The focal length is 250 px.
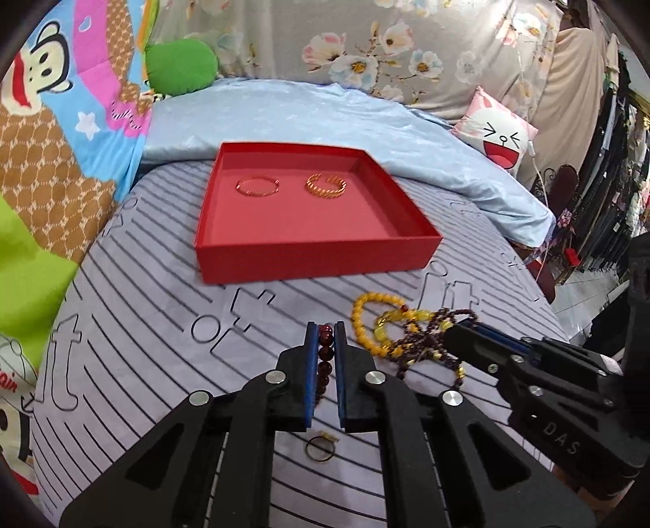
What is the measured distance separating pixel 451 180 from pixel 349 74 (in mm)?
816

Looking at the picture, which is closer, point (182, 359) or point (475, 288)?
point (182, 359)

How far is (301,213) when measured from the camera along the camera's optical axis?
0.31 metres

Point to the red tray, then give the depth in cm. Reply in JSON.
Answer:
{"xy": [317, 256], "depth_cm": 21.7}

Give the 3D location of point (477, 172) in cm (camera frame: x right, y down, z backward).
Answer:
(43.6, -26.2, -58.5)

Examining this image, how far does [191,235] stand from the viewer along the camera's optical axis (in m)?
0.25

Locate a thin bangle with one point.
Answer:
(256, 186)

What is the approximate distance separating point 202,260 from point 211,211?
0.308 feet

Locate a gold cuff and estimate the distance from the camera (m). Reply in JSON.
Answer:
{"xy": [326, 185], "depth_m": 0.374}

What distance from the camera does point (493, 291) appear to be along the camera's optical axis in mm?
279

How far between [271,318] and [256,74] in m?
1.11

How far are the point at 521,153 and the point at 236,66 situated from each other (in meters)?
1.33

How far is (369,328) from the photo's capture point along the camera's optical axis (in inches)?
8.40

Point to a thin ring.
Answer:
[319, 447]

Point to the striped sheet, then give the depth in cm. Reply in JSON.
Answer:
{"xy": [134, 309], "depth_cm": 17.3}

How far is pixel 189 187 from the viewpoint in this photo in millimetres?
312

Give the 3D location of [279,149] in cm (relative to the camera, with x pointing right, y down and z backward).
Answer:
(-7.2, -18.1, -36.0)

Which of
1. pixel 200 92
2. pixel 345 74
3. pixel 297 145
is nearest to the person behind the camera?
pixel 297 145

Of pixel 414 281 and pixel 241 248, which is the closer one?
pixel 241 248

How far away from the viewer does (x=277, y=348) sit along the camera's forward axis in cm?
18.5

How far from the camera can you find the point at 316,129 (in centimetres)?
47.6

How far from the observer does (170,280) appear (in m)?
0.20
